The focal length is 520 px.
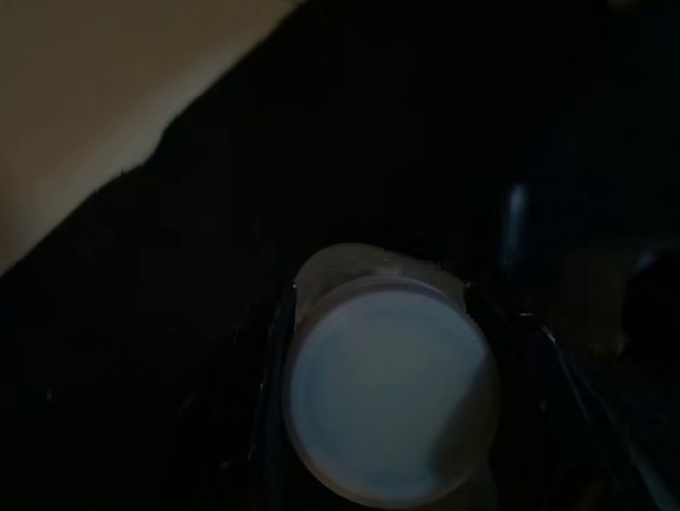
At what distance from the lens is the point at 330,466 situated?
0.281 ft

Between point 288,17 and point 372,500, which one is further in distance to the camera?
point 288,17

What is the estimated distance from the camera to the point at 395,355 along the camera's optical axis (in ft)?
0.284

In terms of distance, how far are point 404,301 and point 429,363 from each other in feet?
0.037

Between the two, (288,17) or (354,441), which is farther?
(288,17)

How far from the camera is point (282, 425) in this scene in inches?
3.29

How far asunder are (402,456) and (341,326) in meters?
0.024

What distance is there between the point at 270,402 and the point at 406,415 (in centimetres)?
2.4

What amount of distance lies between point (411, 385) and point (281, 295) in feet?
0.105

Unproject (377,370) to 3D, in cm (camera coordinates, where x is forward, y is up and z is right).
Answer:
(8.7, -1.9, 0.6)

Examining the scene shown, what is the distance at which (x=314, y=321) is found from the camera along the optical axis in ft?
0.280

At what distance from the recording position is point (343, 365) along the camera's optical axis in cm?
8.6

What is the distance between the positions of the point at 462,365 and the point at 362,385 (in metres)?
0.017

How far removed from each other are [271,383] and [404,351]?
0.023 m

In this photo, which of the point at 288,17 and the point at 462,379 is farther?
the point at 288,17

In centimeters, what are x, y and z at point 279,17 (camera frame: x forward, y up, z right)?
(53.7, 25.3, -6.4)

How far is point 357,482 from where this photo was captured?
0.086 meters

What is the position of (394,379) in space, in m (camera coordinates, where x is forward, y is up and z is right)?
(0.087, -0.021, 0.009)

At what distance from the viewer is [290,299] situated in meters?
0.099

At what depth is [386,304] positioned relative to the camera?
8.6 centimetres

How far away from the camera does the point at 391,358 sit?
87 mm
